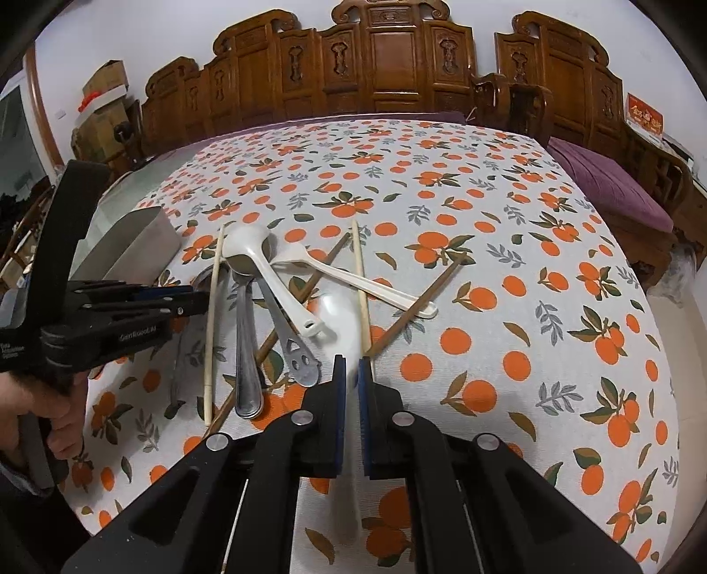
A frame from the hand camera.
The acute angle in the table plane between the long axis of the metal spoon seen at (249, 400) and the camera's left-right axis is 75°.
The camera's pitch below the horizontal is 48°.
